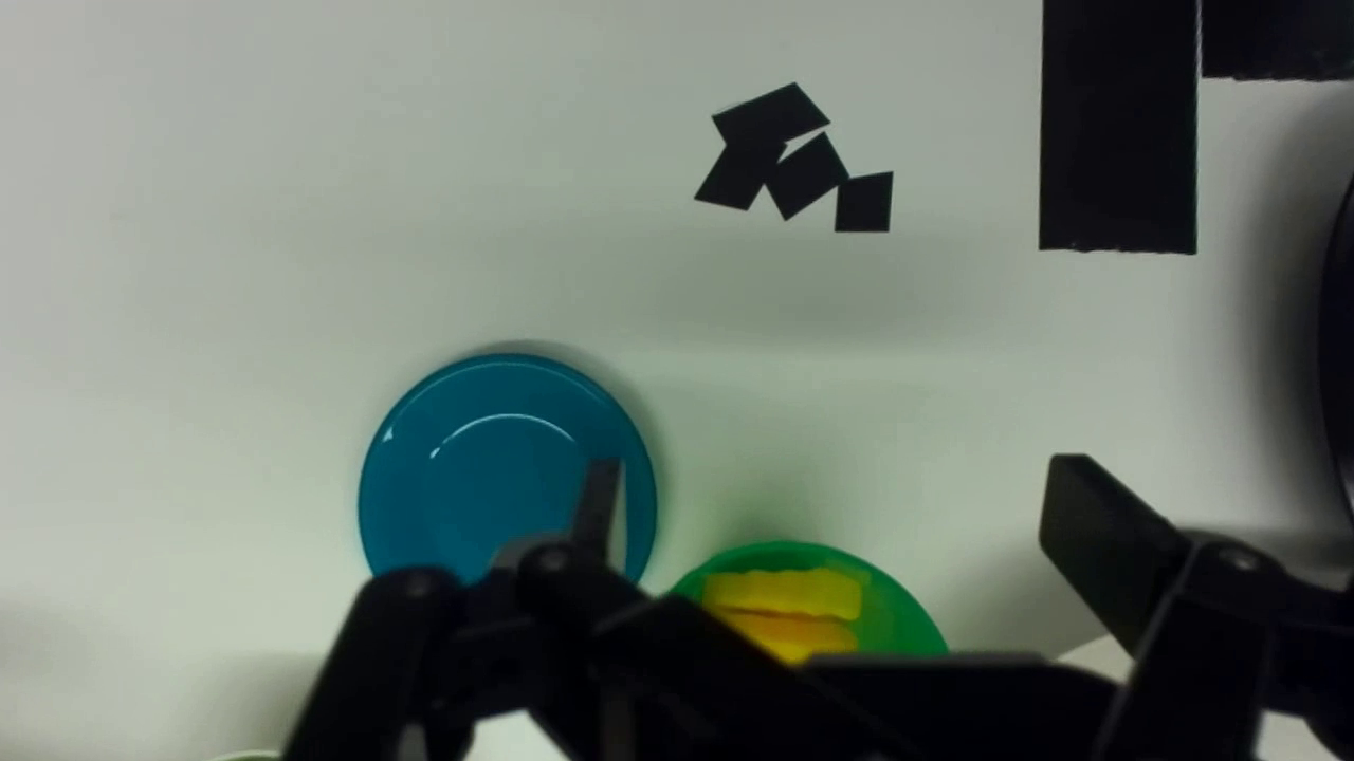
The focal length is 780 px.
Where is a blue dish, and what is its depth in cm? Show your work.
Position in the image: (491, 434)
Endpoints: (363, 471), (651, 465)
Size in pixels = sqrt((651 - 363)^2 + (471 - 465)^2) = 288 px
True size: about 9.6 cm
Depth = focal length * true size / size in pixels = 780 * 9.6 / 288 = 26.0 cm
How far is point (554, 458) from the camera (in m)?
0.256
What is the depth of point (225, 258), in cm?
26.6
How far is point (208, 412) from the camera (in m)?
0.265
